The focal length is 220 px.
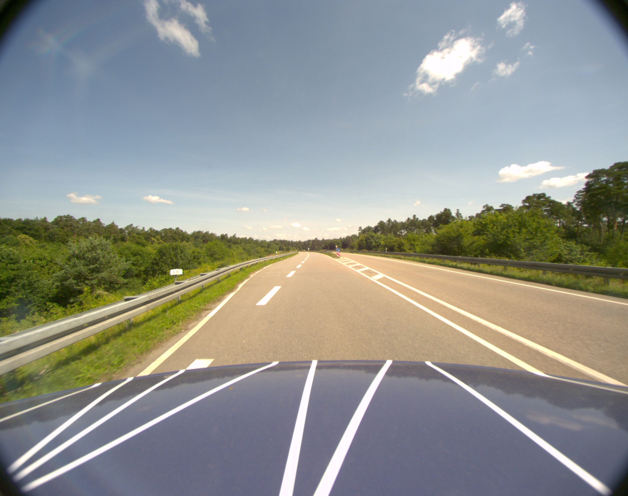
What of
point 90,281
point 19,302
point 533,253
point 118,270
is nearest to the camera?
point 533,253

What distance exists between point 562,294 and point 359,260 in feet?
63.9

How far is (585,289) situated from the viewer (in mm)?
7346

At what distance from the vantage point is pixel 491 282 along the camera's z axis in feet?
31.2

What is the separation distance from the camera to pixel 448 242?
22823 millimetres

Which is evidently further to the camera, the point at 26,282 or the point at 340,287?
the point at 26,282

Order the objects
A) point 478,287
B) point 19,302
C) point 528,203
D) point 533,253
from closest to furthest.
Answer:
point 478,287 → point 533,253 → point 19,302 → point 528,203

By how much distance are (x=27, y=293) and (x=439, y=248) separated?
38897mm

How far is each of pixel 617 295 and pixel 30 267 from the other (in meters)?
37.5

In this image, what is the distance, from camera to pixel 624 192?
1641 inches

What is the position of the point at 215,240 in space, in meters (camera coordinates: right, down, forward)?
(-36.18, -3.71, 79.99)

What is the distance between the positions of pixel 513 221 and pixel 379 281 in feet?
53.4

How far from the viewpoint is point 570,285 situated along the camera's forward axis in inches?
310

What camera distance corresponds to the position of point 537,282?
27.9 feet

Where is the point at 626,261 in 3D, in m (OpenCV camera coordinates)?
(50.77, 1.77, 35.95)

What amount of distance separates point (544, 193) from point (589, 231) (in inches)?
1461

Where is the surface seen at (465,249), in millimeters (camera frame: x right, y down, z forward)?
(14762, -113, 21734)

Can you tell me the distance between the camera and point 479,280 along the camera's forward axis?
392 inches

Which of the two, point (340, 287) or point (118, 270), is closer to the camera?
point (340, 287)

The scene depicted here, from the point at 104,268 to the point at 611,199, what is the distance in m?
84.8

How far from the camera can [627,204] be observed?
40.7 m

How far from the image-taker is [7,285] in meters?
18.4

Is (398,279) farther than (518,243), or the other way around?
(518,243)
